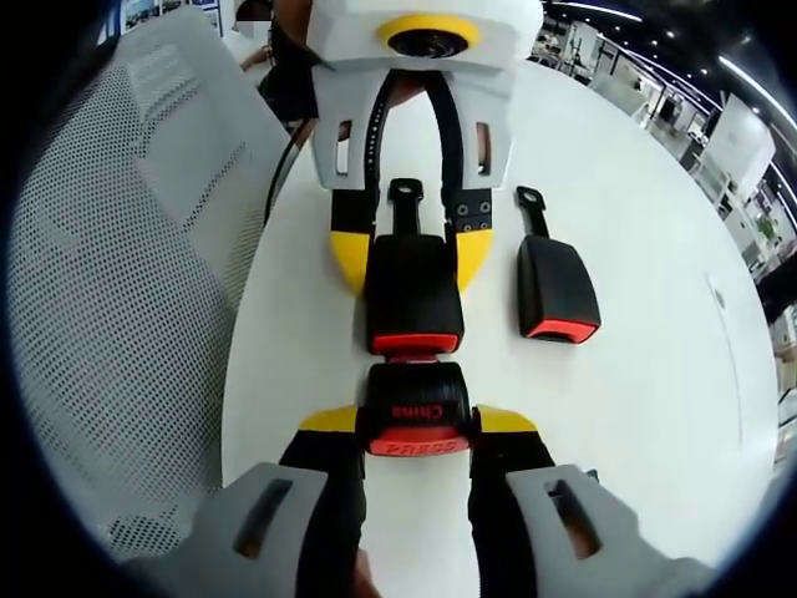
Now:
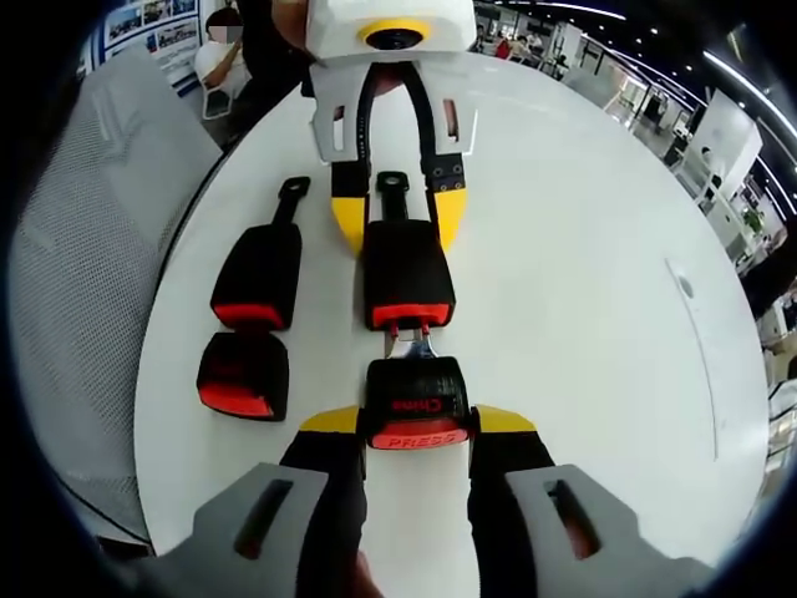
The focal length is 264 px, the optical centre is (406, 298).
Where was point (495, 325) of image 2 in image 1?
[609, 330]
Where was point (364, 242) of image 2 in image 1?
moved
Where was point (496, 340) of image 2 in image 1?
[611, 343]
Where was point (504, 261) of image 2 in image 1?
[606, 273]
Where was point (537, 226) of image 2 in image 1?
[621, 241]
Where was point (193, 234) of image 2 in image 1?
[281, 227]
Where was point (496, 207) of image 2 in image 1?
[590, 222]
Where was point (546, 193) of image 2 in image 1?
[619, 209]
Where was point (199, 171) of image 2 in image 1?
[271, 156]
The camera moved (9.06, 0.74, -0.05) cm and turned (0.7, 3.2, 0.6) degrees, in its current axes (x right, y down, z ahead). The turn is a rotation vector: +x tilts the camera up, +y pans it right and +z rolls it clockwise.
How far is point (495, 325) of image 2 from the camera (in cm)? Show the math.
Same point in image 1: (609, 330)
Lens distortion: too large to triangulate
Depth: about 17.1 cm
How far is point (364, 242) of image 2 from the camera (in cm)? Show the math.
Same point in image 1: it moved, so can't triangulate
Depth: about 15.7 cm
